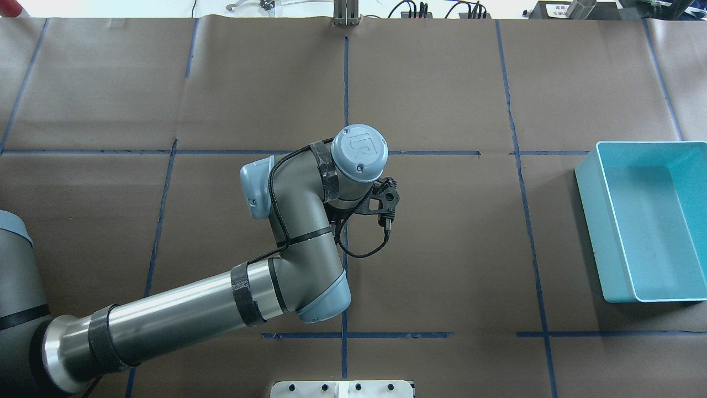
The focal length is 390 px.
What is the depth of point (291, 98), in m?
0.95
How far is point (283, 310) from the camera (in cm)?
49.3
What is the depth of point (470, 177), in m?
0.88
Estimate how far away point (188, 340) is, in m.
0.47
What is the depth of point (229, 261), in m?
0.81
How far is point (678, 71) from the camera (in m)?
0.99
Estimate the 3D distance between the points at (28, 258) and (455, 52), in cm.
96.0
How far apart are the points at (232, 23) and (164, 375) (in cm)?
85.3
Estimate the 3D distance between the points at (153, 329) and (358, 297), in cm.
41.3
